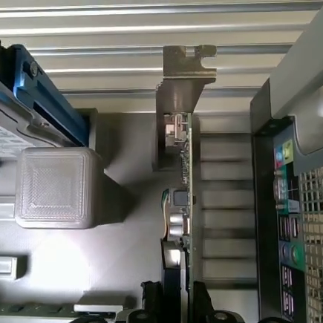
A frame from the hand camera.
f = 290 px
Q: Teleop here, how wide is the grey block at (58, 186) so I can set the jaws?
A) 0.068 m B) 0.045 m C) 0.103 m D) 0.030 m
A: D)
